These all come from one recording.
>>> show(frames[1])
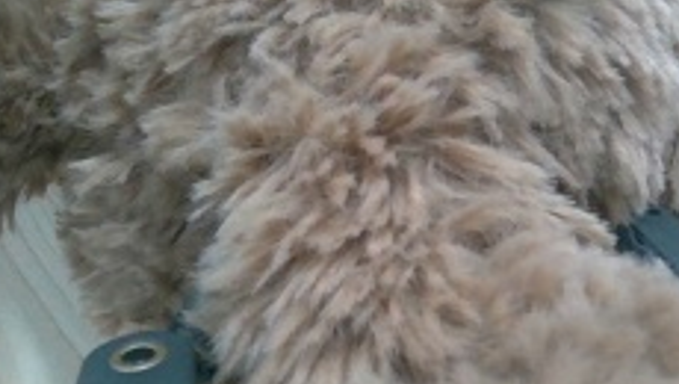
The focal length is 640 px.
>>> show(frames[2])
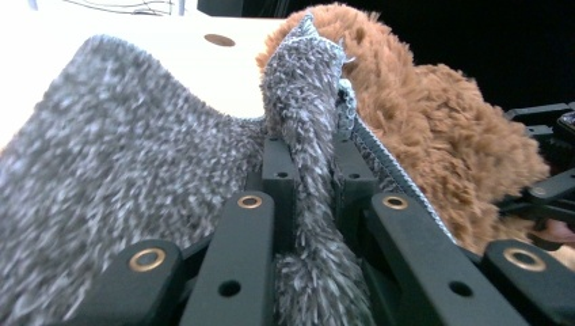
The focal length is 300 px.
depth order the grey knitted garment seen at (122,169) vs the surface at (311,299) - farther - The grey knitted garment seen at (122,169).
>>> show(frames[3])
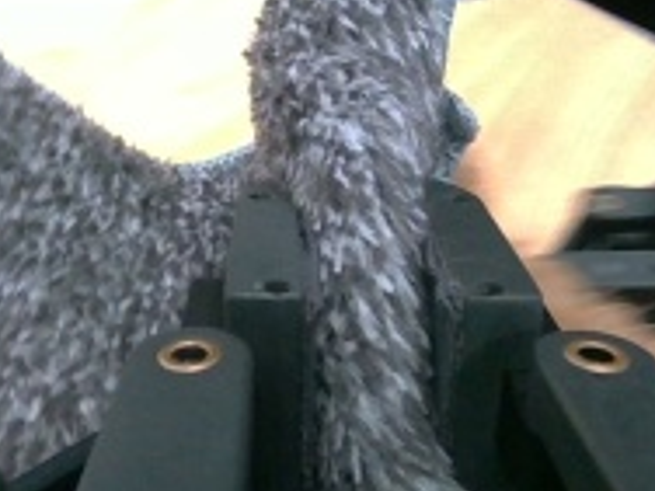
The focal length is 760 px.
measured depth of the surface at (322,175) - 10.3 cm.
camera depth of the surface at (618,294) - 17.2 cm.
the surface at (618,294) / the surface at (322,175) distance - 9.7 cm.
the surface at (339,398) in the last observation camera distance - 8.8 cm.
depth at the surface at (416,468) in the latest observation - 8.4 cm.
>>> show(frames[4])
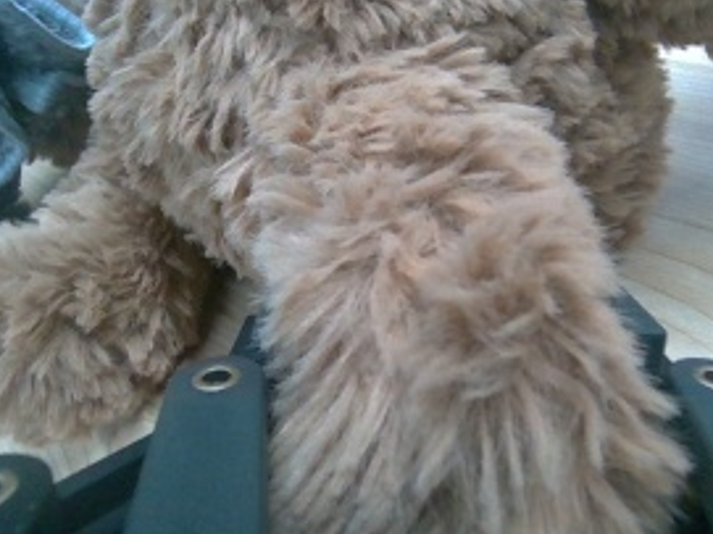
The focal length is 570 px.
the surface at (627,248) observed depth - 14.6 cm.
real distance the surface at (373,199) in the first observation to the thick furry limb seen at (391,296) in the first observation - 1.2 cm.
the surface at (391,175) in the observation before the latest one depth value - 10.4 cm.
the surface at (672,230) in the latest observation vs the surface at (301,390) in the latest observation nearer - The surface at (301,390) in the latest observation.
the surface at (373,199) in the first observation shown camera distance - 7.8 cm.
